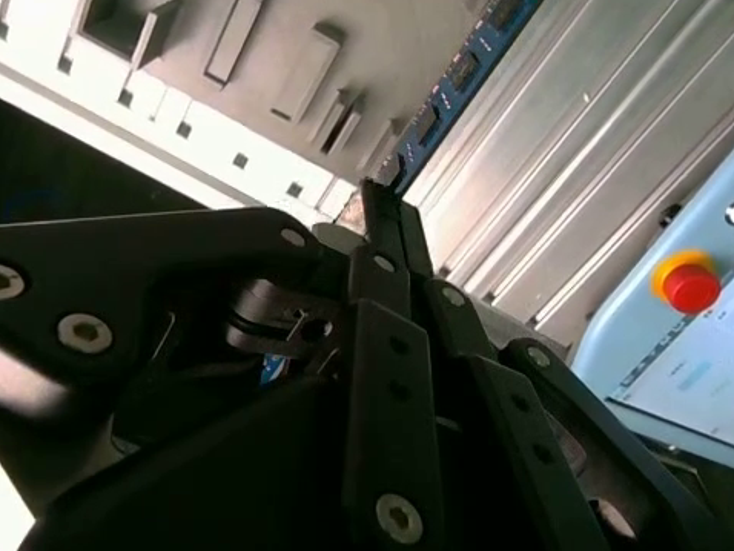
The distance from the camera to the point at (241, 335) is 0.11 meters.
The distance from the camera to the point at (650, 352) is 0.41 meters.
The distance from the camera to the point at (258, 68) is 0.35 meters.
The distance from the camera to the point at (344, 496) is 0.07 meters.
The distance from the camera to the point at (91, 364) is 0.07 meters.
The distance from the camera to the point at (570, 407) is 0.12 meters.
